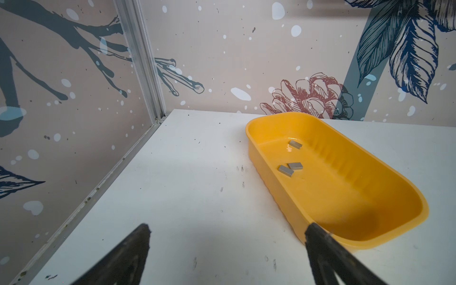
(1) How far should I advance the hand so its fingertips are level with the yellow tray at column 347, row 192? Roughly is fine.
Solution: Around 6 inches.
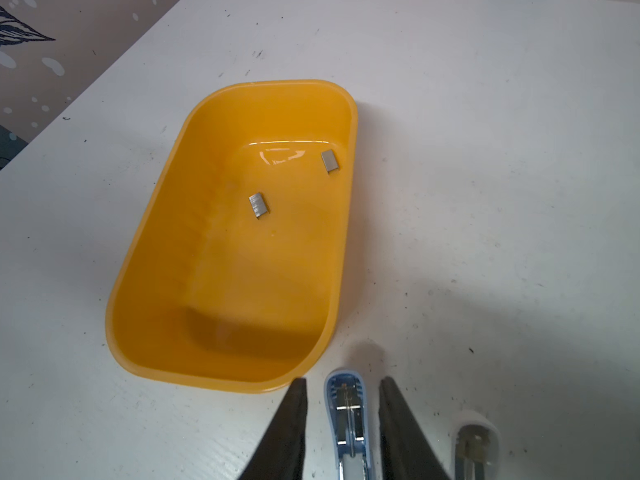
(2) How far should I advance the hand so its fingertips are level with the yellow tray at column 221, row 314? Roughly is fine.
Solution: Around 5 inches.
